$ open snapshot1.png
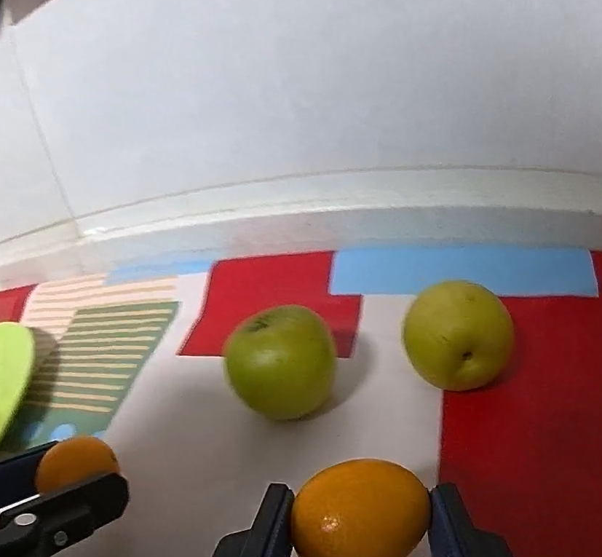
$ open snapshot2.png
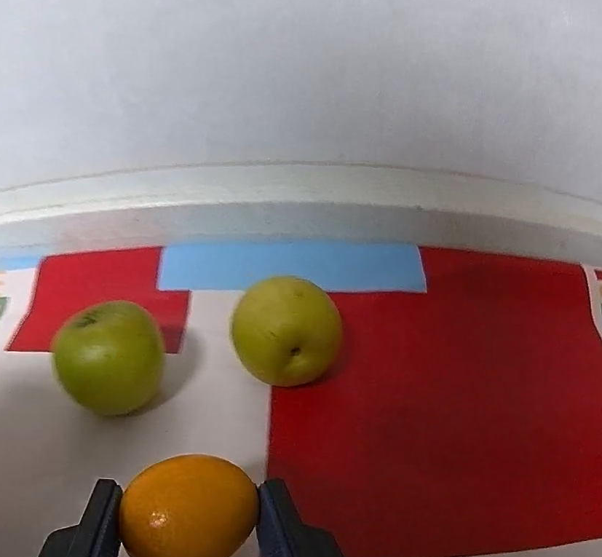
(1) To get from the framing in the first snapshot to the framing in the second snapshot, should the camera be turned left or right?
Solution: Right.
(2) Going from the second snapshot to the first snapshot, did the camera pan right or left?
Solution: Left.
